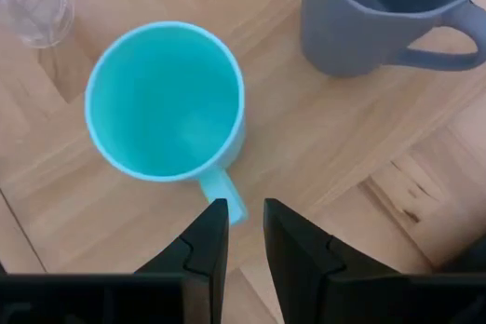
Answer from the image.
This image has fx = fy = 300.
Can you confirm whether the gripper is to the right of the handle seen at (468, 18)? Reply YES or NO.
NO.

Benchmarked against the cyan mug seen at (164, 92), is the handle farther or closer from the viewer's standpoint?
closer

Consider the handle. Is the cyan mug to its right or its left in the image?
left

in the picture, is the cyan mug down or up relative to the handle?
down

